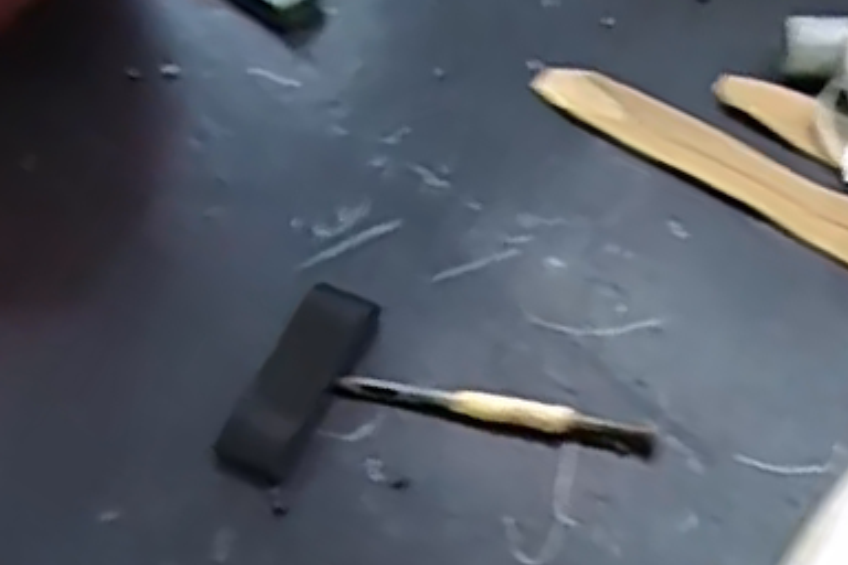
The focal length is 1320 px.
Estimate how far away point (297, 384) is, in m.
0.370
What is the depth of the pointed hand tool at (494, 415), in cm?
37.3
